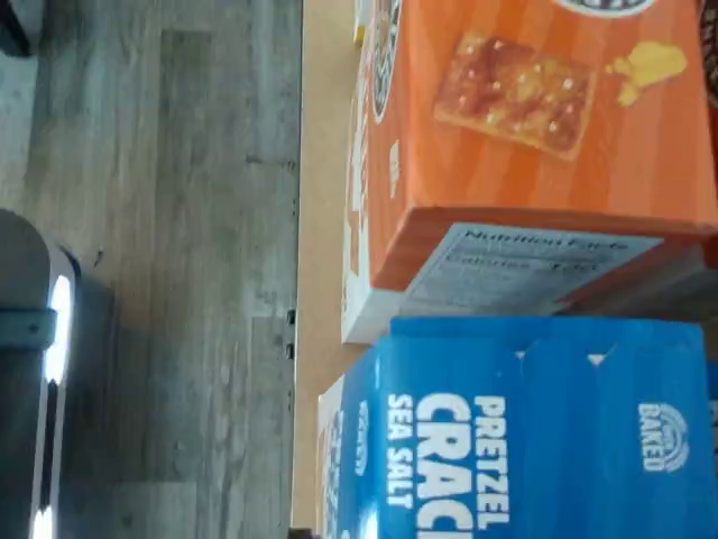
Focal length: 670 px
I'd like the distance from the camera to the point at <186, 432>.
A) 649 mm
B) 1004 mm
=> B) 1004 mm
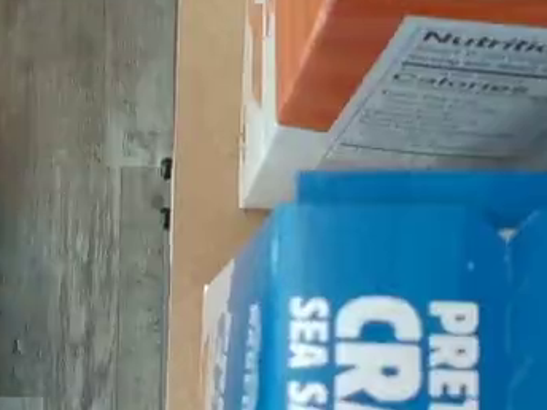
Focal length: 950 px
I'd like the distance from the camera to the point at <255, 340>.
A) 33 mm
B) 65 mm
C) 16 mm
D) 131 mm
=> D) 131 mm
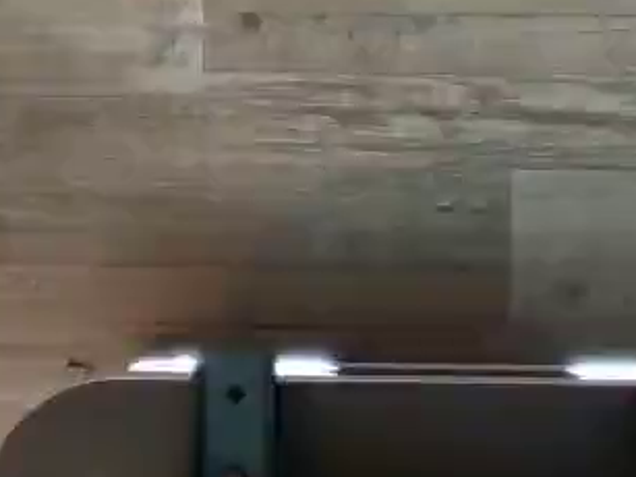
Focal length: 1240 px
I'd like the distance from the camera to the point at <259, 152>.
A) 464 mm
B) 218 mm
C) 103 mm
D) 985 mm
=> D) 985 mm
